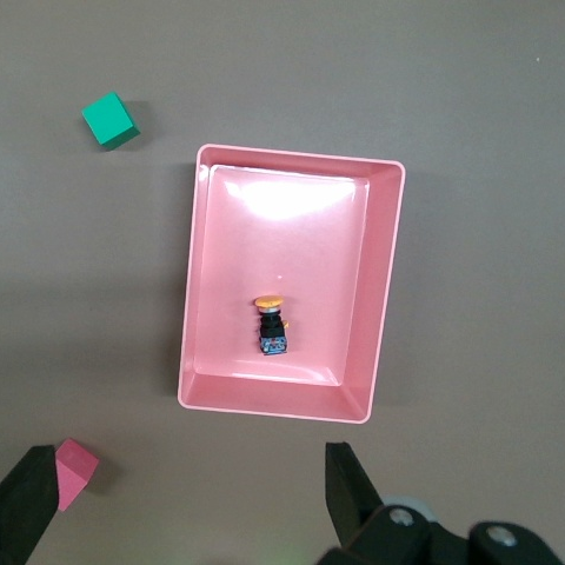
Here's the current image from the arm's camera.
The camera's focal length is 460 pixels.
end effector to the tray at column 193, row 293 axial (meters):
0.43
